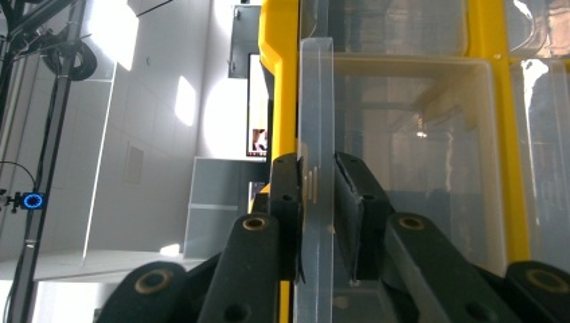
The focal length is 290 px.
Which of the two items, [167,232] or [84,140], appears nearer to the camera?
[84,140]

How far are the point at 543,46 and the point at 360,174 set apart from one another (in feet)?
0.378

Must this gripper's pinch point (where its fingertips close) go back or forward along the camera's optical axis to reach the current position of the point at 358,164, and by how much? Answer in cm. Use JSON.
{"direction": "back", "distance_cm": 2.2}

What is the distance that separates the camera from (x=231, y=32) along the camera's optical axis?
4071mm

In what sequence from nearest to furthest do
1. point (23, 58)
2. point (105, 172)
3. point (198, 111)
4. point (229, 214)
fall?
point (23, 58), point (229, 214), point (105, 172), point (198, 111)

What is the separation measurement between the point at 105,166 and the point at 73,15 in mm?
1393

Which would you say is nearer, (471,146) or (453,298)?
(453,298)

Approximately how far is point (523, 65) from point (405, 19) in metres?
0.056

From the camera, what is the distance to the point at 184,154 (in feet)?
12.034

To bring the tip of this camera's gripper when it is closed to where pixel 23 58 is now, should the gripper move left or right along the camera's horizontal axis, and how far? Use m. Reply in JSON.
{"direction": "left", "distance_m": 1.091}

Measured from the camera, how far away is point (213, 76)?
404.5cm

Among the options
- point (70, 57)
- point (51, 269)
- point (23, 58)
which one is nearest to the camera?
point (23, 58)

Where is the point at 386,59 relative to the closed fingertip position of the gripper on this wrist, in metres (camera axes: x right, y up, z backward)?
(0.031, 0.048, -0.002)

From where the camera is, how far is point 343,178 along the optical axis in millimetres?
87

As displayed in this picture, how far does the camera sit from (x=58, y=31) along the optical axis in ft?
4.295

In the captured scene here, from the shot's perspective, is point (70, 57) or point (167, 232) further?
point (167, 232)

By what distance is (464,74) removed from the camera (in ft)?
0.402

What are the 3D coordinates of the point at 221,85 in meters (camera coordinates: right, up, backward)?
(-0.889, 1.049, -4.017)

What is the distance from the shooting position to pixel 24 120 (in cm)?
169.7

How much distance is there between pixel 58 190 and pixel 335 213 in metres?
2.406

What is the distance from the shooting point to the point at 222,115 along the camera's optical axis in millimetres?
3943

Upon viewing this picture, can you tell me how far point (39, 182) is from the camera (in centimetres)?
125.9

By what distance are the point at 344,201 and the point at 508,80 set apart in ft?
0.337

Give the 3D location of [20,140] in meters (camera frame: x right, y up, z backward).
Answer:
(-1.539, 0.122, -1.682)

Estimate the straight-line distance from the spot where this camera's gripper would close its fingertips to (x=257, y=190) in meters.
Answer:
1.601

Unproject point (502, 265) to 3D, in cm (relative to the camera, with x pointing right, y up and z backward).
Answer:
(7.1, -3.4, -9.5)

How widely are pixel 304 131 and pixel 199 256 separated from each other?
2.012 metres
